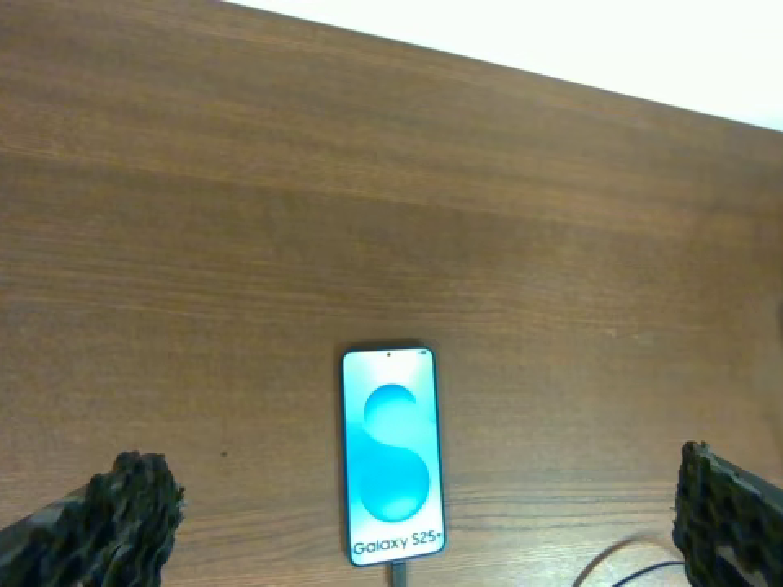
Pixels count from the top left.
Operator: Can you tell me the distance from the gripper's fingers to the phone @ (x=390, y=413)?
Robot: 32 cm
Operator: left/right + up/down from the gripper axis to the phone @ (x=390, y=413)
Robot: 3 cm to the left / 19 cm down
